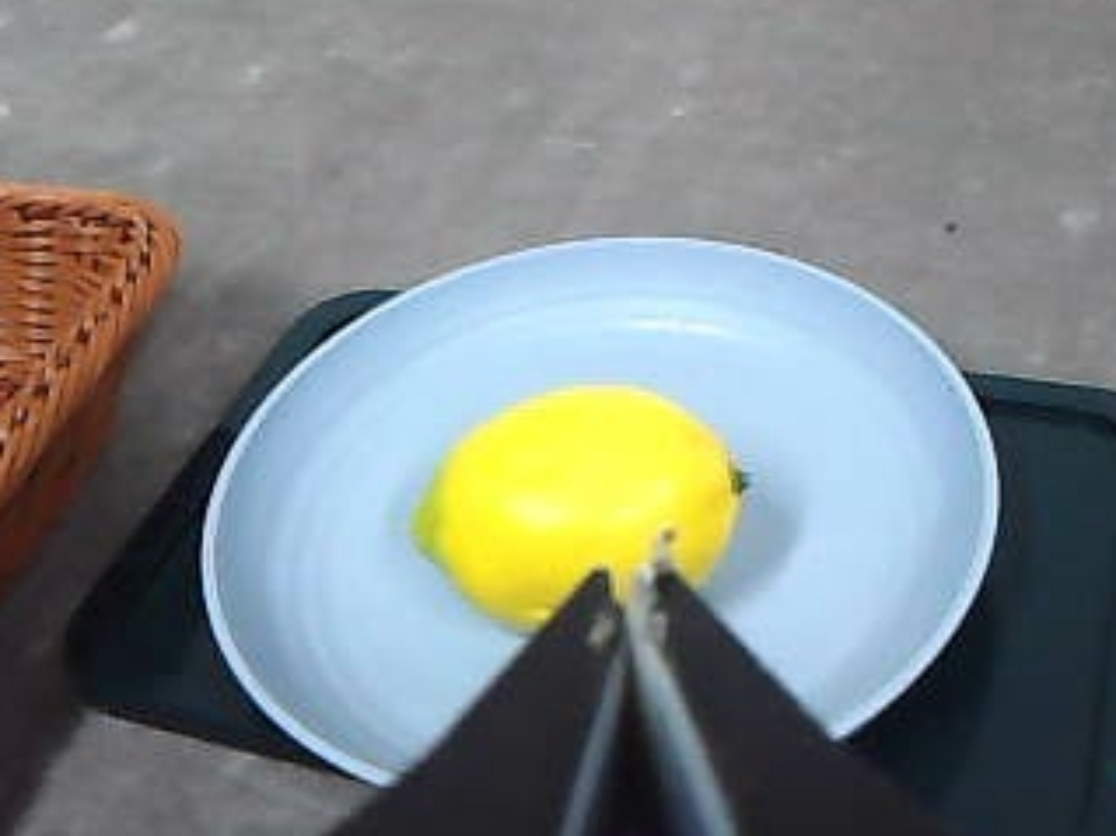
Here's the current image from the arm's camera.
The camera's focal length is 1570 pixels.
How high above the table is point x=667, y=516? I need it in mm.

52 mm

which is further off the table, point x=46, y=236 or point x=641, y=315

Point x=46, y=236

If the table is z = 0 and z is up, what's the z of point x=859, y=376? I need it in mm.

23 mm

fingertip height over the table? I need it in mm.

213 mm

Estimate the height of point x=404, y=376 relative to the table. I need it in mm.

23 mm

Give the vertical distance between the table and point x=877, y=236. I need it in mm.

0 mm

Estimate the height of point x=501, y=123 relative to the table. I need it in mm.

0 mm

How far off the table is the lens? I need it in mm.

312 mm

